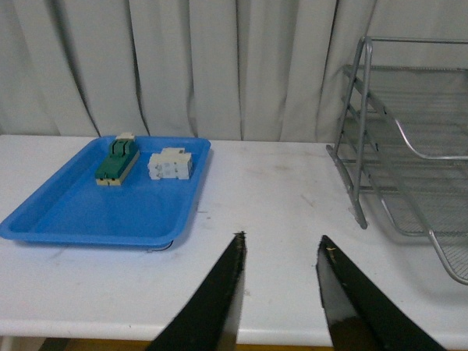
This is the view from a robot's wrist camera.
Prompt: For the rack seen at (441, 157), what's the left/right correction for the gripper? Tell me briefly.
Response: Just about 221 millimeters to the right.

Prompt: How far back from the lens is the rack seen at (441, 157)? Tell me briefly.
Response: 370 millimeters from the camera.

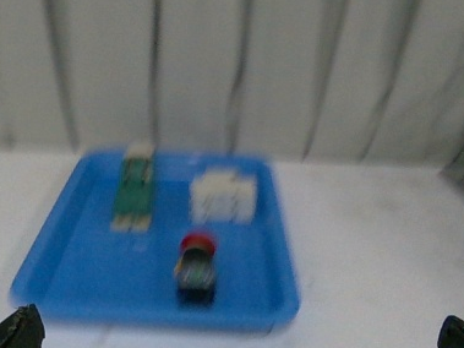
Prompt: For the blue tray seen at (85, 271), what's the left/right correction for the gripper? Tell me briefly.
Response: Just about 114 millimeters to the left.

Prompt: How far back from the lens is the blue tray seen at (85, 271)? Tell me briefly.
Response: 509 millimeters from the camera.

